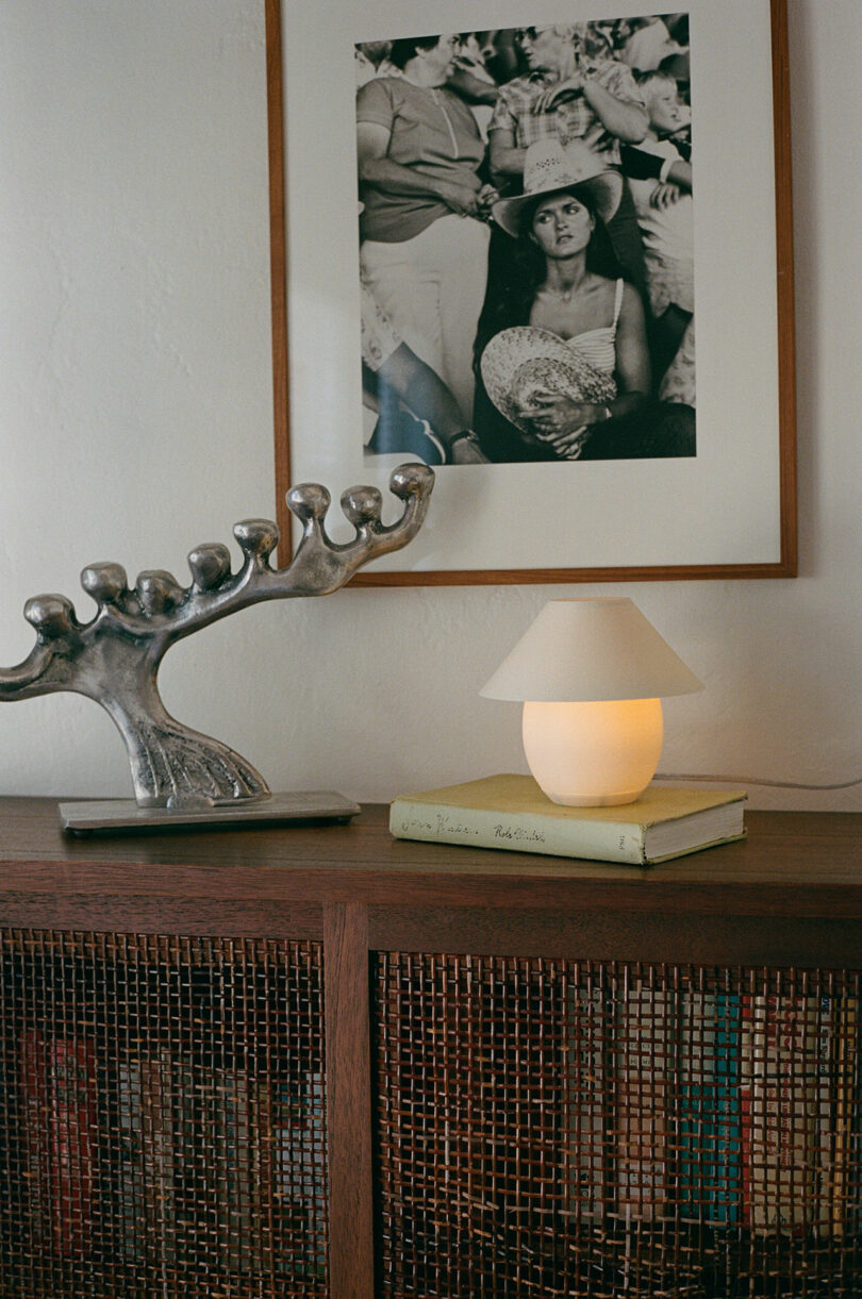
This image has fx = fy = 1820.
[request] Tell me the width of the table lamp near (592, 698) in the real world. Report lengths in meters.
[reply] Maybe 0.207m.
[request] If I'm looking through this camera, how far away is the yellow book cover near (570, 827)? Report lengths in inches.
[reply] Looks like 64.3in.
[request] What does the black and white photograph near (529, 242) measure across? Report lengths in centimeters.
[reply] The black and white photograph near (529, 242): about 35.1cm.
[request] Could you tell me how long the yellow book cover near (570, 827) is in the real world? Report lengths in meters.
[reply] 0.323m.
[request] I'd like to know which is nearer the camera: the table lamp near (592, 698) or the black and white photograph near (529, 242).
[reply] The table lamp, by the look of it.
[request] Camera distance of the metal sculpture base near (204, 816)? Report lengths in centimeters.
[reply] It's about 179.1cm away.
